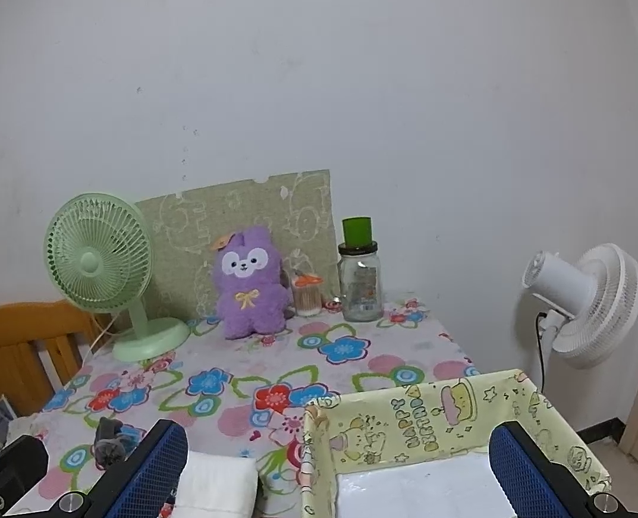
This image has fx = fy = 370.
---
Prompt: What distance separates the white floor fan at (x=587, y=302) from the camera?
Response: 61.6 centimeters

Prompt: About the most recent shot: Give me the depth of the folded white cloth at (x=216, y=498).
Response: 24.1 centimeters

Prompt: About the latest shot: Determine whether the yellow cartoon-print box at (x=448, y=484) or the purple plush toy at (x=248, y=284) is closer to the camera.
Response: the yellow cartoon-print box

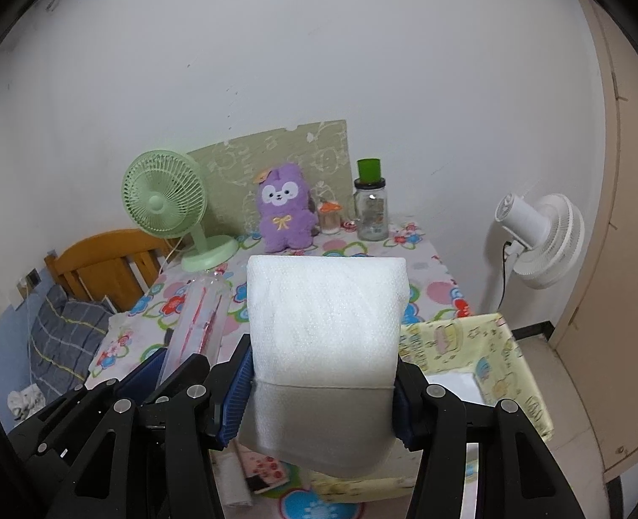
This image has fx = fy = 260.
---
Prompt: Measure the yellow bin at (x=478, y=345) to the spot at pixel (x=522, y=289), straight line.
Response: 94.2 centimeters

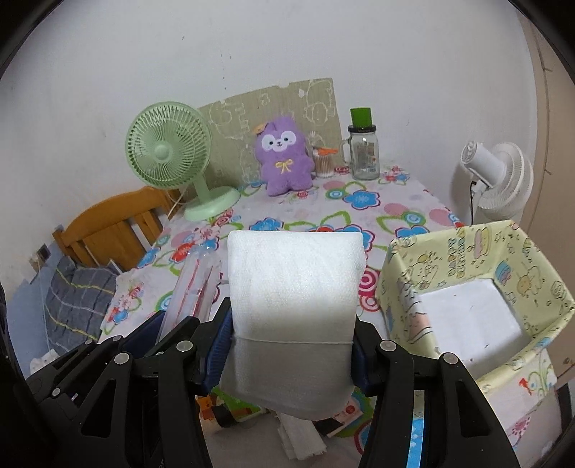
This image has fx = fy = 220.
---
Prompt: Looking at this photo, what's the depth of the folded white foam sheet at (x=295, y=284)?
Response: 9.6 centimeters

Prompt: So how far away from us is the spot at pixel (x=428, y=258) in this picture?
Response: 19.8 centimeters

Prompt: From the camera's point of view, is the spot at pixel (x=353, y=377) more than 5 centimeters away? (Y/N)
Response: Y

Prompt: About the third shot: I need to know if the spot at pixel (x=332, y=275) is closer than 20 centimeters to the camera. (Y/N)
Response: Y

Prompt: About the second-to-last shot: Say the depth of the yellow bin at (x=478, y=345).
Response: 24.5 centimeters

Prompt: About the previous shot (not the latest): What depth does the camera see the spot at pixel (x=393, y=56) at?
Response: 49.5 centimeters

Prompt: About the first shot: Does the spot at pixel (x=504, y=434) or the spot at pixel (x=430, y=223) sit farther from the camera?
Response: the spot at pixel (x=430, y=223)

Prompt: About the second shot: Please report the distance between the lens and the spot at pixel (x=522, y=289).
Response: 87.3 centimeters

